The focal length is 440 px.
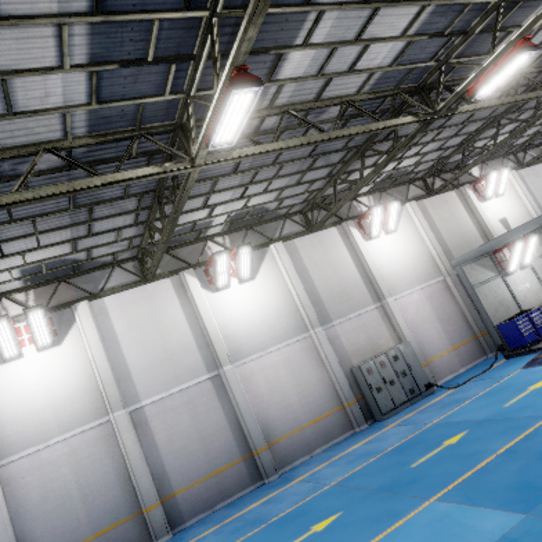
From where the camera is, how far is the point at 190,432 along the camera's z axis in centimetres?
1466

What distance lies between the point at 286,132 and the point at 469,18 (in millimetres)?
5031

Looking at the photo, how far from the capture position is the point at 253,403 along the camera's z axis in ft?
52.1

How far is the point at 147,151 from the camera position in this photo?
33.6 feet

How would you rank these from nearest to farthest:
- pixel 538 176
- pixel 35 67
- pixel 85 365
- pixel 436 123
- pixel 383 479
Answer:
1. pixel 35 67
2. pixel 383 479
3. pixel 85 365
4. pixel 436 123
5. pixel 538 176

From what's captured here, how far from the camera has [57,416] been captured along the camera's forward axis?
522 inches

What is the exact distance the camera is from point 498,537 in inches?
263

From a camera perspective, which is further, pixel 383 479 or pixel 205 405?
pixel 205 405

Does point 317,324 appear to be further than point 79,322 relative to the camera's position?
Yes

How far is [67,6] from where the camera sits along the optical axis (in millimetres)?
6054

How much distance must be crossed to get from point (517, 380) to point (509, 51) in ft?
31.9

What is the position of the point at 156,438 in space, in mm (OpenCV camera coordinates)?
(-3799, 5538, 14176)

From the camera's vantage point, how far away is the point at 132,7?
6.57 meters

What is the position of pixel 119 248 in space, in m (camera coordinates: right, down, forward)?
(-5.25, -0.78, 14.82)

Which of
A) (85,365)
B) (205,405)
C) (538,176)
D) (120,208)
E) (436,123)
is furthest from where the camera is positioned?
(538,176)

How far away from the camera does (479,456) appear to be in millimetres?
9925

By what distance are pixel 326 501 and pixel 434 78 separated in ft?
39.6

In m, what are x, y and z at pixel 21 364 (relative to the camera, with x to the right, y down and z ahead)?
(-7.97, 2.98, 13.38)

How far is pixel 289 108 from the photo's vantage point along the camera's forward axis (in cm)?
1105

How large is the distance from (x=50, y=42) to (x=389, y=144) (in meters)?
13.1

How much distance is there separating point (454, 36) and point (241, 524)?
542 inches

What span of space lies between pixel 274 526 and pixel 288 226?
11876 mm

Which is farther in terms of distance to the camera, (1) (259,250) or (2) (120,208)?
(1) (259,250)
